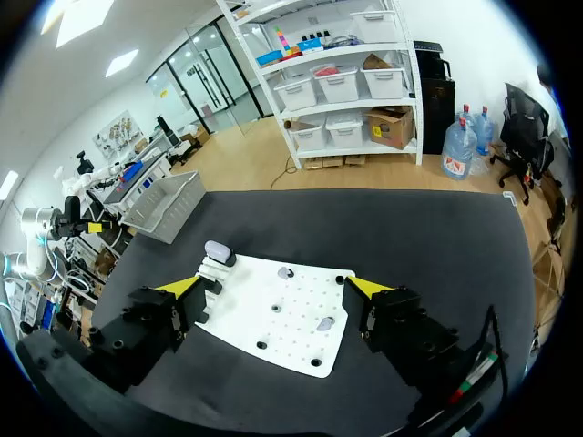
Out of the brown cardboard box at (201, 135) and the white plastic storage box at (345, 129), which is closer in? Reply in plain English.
That's the white plastic storage box.
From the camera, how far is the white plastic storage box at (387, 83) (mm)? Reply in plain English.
Looks like 912 millimeters.
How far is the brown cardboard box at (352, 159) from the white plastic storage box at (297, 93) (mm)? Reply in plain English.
Estimated: 735 millimeters.
